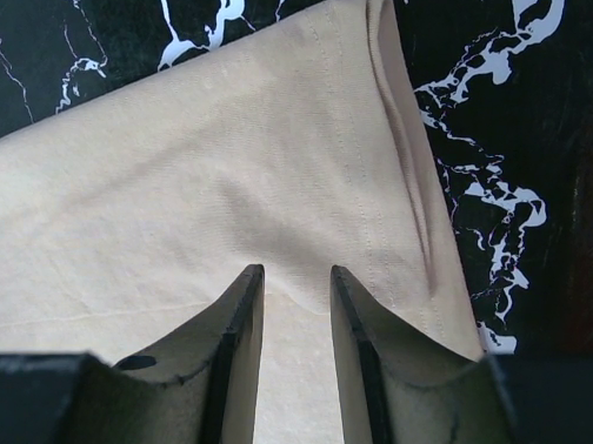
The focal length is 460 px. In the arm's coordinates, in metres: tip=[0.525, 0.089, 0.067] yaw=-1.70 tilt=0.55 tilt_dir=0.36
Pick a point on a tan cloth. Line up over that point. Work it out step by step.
Tan cloth: at (91, 228)
Where the gripper would land: (330, 217)
Offset right in the image ≈ -0.125 m
Offset up in the image ≈ -0.020 m
Image right, in the arm's axes = (cos(yaw), sin(yaw)) = (cos(-1.70), sin(-1.70)) = (-0.129, -0.992)
Image up, in the arm's axes = (-sin(yaw), cos(yaw)) = (0.992, -0.129)
Move = offset right × image right + offset up × image up = -0.125 × (-0.129, -0.992) + (-0.020) × (0.992, -0.129) = (-0.004, 0.127) m
Goal = tip + move = (0.525, 0.089) + (-0.004, 0.127) = (0.521, 0.216) m
Distance to move = √((-0.004)² + 0.127²) = 0.127 m
Lined up before the move (within 0.02 m)? 0.127 ≥ 0.02, so no
